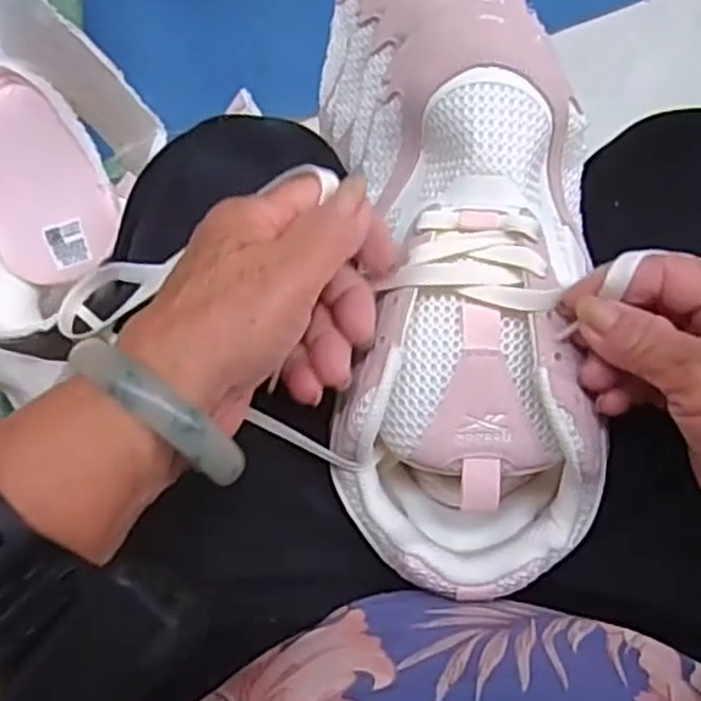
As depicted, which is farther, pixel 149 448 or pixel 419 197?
pixel 419 197

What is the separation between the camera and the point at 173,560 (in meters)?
0.33

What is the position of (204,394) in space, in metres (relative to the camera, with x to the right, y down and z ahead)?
(-0.045, 0.014, 0.248)

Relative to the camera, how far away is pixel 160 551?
0.33m

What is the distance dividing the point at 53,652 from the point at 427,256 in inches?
7.63

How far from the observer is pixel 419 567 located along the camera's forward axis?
1.039 feet

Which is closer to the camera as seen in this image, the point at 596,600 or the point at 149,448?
the point at 149,448

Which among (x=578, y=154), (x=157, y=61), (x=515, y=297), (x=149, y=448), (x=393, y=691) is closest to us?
(x=149, y=448)

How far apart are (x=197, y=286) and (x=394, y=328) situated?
0.09 meters

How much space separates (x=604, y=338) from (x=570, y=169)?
0.10 m

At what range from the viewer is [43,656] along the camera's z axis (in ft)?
0.76

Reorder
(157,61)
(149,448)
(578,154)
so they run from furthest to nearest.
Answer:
(157,61) → (578,154) → (149,448)

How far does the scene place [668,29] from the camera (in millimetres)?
754

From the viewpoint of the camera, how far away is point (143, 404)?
0.24 meters

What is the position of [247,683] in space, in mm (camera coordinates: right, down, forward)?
(-40, 129, 304)

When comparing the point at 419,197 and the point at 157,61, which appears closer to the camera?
the point at 419,197

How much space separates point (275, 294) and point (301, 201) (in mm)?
48

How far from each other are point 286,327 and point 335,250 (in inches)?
1.30

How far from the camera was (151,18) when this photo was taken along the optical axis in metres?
0.81

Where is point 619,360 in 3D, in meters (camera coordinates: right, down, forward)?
(0.099, 0.004, 0.285)

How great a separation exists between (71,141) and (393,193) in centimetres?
20.6

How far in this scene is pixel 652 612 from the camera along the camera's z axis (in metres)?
0.33

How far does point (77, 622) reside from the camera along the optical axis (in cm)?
23.0
